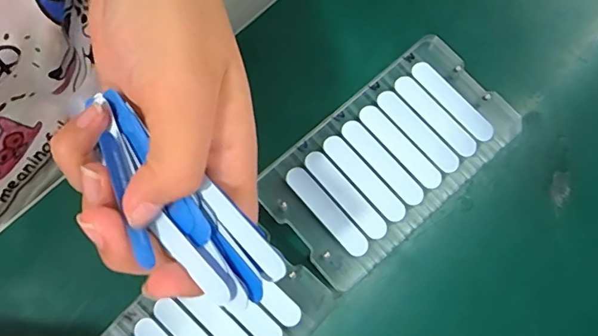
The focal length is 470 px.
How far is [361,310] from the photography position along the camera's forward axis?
21.9 cm

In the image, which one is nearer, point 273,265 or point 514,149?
point 273,265

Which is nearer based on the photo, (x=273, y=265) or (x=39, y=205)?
(x=273, y=265)

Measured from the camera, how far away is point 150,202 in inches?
5.89

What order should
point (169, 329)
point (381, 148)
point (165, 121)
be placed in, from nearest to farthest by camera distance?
point (165, 121) → point (169, 329) → point (381, 148)

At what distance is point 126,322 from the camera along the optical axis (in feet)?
0.67

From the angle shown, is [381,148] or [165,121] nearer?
[165,121]

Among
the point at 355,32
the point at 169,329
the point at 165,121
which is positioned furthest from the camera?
the point at 355,32

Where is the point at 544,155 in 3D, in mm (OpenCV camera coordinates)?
(124, -6, 235)

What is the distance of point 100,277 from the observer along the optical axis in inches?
8.73

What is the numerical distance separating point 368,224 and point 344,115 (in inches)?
2.15

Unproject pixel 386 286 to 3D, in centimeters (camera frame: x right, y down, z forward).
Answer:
(4.2, 5.7, 22.2)

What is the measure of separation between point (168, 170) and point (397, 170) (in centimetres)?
11.7

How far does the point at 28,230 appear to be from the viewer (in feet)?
0.75

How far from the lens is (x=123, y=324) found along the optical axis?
204 mm

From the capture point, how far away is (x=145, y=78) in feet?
0.46

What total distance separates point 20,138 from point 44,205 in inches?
1.46

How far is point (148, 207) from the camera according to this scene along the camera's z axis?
15.1cm

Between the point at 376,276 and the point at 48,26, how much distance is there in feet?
0.58

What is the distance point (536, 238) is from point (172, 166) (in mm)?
182

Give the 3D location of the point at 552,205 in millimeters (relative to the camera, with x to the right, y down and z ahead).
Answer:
(125, 19, 229)

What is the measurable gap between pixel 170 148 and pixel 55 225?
0.407 feet

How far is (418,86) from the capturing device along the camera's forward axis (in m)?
0.23
